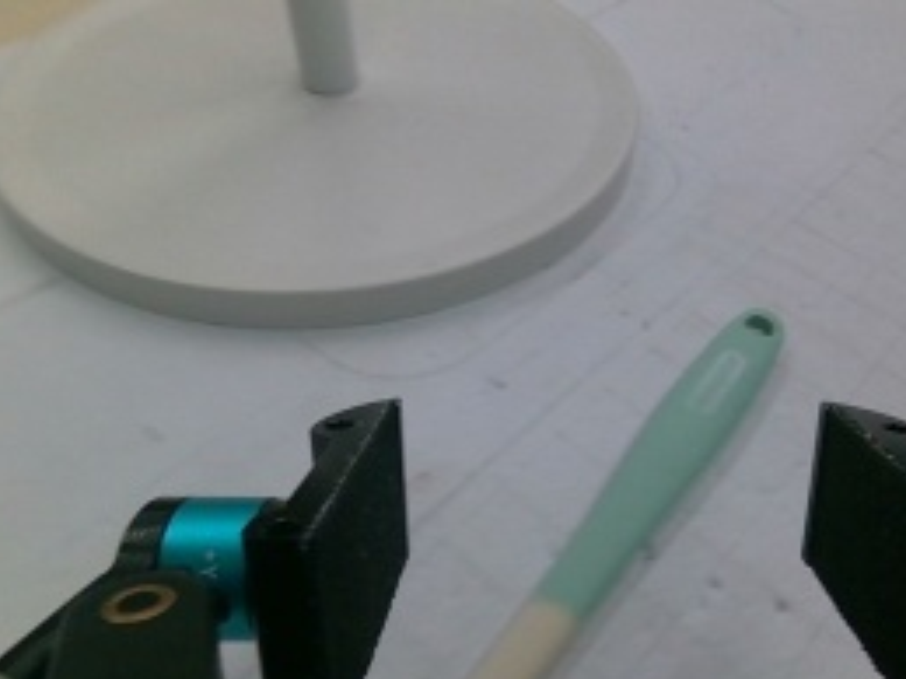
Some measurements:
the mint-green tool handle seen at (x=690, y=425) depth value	18.6 cm
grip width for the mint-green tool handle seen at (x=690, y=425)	1.7 cm
